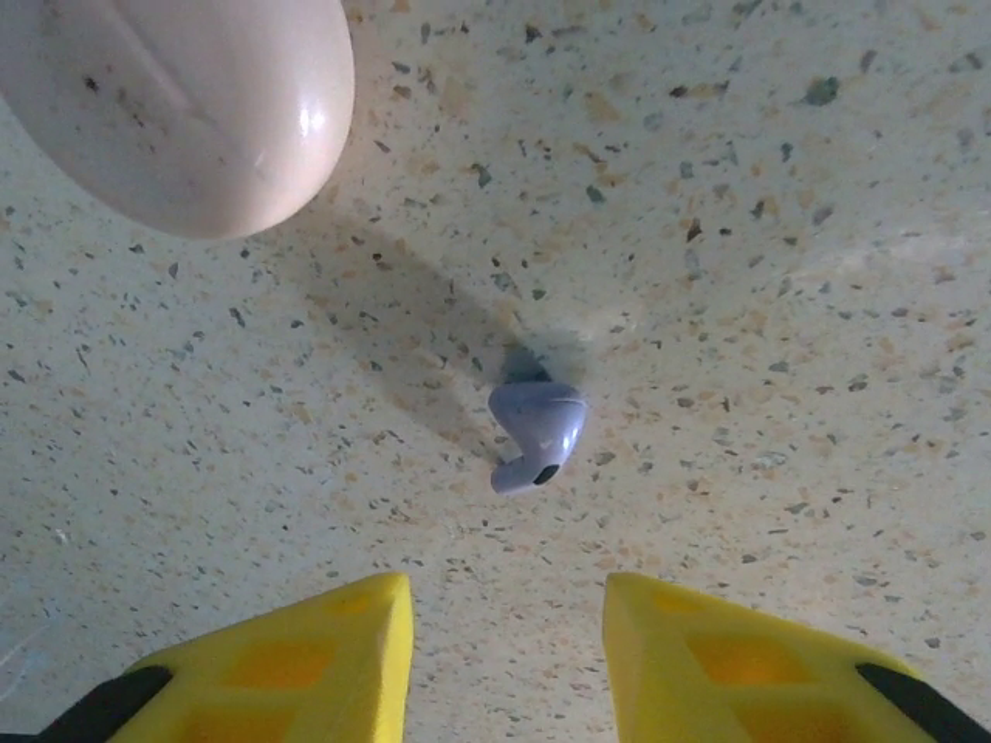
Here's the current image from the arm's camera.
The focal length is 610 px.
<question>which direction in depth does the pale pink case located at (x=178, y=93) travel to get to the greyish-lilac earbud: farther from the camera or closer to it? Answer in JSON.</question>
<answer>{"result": "farther"}</answer>
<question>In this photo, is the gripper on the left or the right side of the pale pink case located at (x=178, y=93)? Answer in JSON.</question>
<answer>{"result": "right"}</answer>
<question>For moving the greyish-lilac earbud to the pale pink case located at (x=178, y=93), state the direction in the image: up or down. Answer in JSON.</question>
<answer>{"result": "up"}</answer>
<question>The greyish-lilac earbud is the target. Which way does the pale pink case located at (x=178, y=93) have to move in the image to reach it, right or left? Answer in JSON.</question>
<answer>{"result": "right"}</answer>
